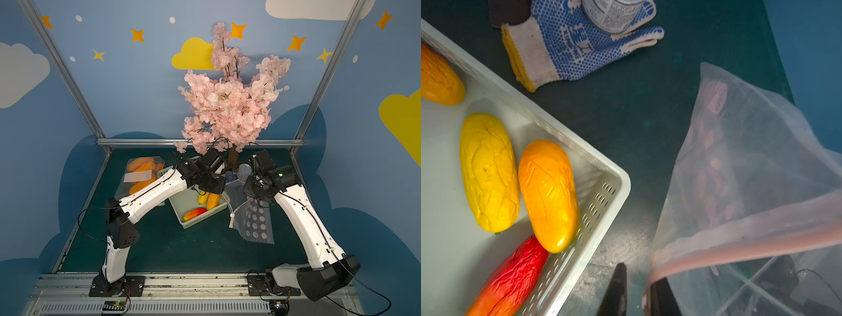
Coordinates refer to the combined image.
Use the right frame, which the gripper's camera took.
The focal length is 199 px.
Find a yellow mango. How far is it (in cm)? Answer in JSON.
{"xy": [488, 172], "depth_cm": 20.0}
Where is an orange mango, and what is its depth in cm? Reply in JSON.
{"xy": [549, 196], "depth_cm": 21.1}
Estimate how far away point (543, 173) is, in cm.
21.1
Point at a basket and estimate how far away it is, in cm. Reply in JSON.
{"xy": [603, 194], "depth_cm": 24.6}
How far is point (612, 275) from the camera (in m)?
0.288
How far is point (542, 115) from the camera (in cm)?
19.3
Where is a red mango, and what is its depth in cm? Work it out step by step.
Position in the image: (513, 277)
Opposite edges: (495, 272), (528, 296)
Size in the image = √((528 − 495)² + (296 − 272)²) = 41 px
Actual size ≈ 4.1 cm
Depth = focal length × actual size / size in the image = 199 × 4.1 / 41 = 19.9 cm
